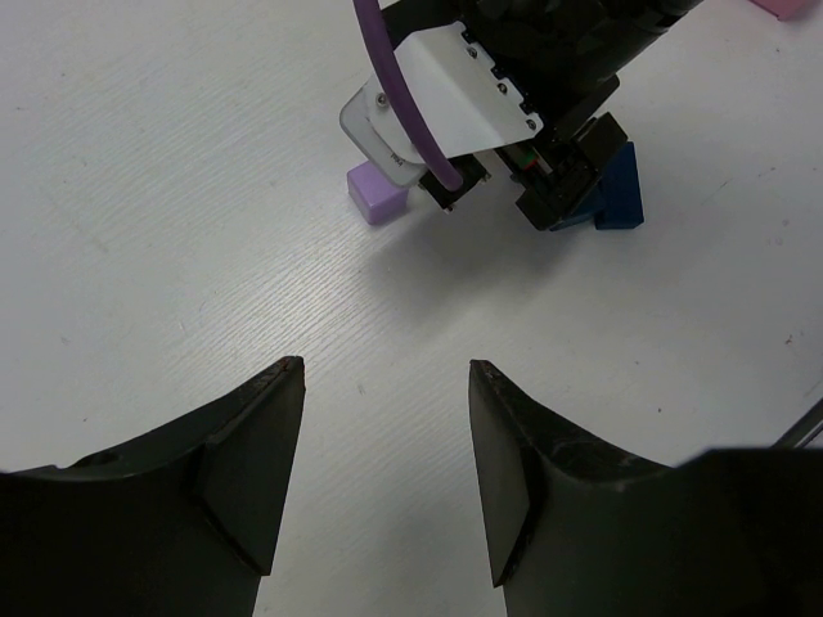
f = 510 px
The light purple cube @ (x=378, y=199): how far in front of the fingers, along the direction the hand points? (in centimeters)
17.3 centimetres

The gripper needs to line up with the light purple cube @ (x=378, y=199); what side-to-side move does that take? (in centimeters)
Left 1.0 centimetres

